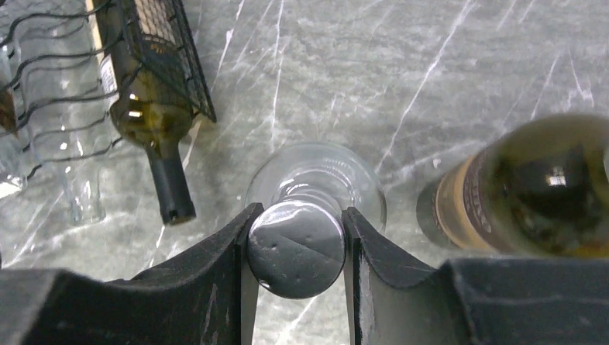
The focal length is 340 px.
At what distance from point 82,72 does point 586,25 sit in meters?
0.576

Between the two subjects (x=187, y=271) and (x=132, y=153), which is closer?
(x=187, y=271)

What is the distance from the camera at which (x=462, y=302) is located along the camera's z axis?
3.3 centimetres

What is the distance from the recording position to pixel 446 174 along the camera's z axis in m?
0.249

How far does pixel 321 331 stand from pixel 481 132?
0.259 meters

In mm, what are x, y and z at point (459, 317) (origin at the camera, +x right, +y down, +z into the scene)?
(16, 15, 34)

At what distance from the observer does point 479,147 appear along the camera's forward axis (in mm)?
340

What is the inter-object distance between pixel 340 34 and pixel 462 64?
13.8 cm

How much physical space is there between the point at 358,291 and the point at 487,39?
37.2cm

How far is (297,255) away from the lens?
11.6cm

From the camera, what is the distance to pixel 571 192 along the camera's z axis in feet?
0.425

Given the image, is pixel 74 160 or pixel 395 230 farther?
pixel 74 160

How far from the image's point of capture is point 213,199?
362mm

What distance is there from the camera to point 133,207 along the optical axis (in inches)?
14.56

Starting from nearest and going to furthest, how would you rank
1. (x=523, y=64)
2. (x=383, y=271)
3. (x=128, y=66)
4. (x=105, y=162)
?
(x=383, y=271)
(x=128, y=66)
(x=523, y=64)
(x=105, y=162)

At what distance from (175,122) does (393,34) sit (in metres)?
0.252

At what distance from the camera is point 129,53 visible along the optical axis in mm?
310

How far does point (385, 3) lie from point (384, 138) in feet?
0.529

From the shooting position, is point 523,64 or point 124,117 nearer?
point 124,117

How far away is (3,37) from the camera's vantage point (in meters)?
0.418

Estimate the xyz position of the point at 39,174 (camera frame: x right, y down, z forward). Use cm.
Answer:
(-30.0, 0.2, 39.0)

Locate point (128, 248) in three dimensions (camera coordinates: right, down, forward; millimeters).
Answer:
(-187, 81, 362)

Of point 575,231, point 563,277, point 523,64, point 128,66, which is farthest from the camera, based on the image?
point 523,64
